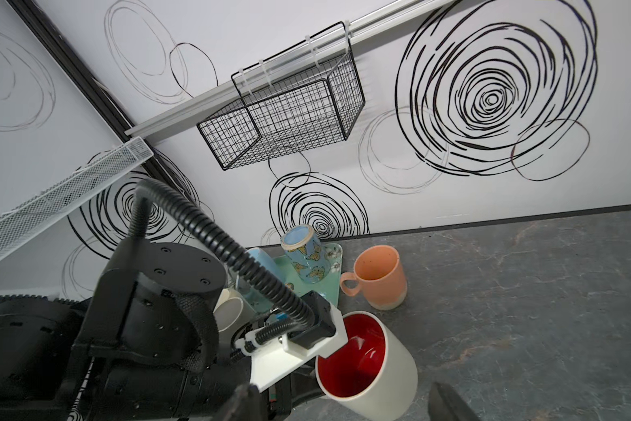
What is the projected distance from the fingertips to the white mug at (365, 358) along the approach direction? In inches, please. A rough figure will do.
7

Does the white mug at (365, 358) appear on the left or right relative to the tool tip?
right

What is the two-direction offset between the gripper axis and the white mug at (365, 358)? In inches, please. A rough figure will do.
1 to the right, 7 down

